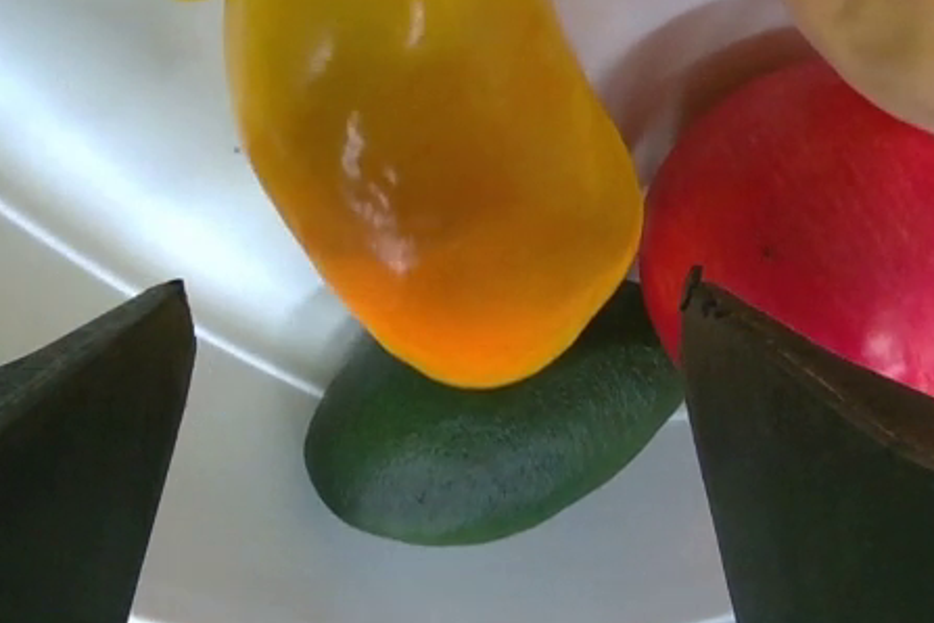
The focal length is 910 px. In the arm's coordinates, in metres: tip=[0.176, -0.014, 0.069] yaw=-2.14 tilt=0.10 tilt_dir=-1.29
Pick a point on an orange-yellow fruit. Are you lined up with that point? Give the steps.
Orange-yellow fruit: at (425, 116)
Spot straight below the gripper: (431, 285)
Offset right in the image ≈ 0.000 m
Offset up in the image ≈ 0.034 m
Image right, in the arm's axes = (cos(yaw), sin(yaw)) = (cos(-2.14), sin(-2.14)) = (-0.539, -0.842)
Image up, in the arm's axes = (-sin(yaw), cos(yaw)) = (0.842, -0.539)
Move = offset right · image right + offset up · image up = 0.000 · (-0.539, -0.842) + 0.034 · (0.842, -0.539) = (0.029, -0.018) m
Target = tip + move = (0.176, -0.014) + (0.029, -0.018) = (0.205, -0.032) m
Distance to move = √(0.029² + (-0.018)²) = 0.034 m
Lined up (within 0.02 m)? 0.034 ≥ 0.02, so no
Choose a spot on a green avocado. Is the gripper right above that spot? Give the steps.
Green avocado: at (477, 437)
Spot straight below the gripper: (431, 285)
Offset right in the image ≈ 0.010 m
Offset up in the image ≈ -0.067 m
Image right, in the arm's axes = (cos(yaw), sin(yaw)) = (cos(-2.14), sin(-2.14)) = (-0.539, -0.842)
Image up, in the arm's axes = (-sin(yaw), cos(yaw)) = (0.842, -0.539)
Move = offset right · image right + offset up · image up = 0.010 · (-0.539, -0.842) + (-0.067) · (0.842, -0.539) = (-0.062, 0.028) m
Target = tip + move = (0.176, -0.014) + (-0.062, 0.028) = (0.114, 0.014) m
Distance to move = √((-0.062)² + 0.028²) = 0.068 m
Lined up (within 0.02 m)? 0.068 ≥ 0.02, so no
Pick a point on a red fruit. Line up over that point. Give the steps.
Red fruit: at (861, 233)
Spot straight below the gripper: (431, 285)
Offset right in the image ≈ 0.072 m
Offset up in the image ≈ 0.007 m
Image right, in the arm's axes = (cos(yaw), sin(yaw)) = (cos(-2.14), sin(-2.14)) = (-0.539, -0.842)
Image up, in the arm's axes = (-sin(yaw), cos(yaw)) = (0.842, -0.539)
Move = offset right · image right + offset up · image up = 0.072 · (-0.539, -0.842) + 0.007 · (0.842, -0.539) = (-0.033, -0.064) m
Target = tip + move = (0.176, -0.014) + (-0.033, -0.064) = (0.143, -0.078) m
Distance to move = √((-0.033)² + (-0.064)²) = 0.072 m
Lined up already (within 0.02 m)? 0.072 ≥ 0.02, so no
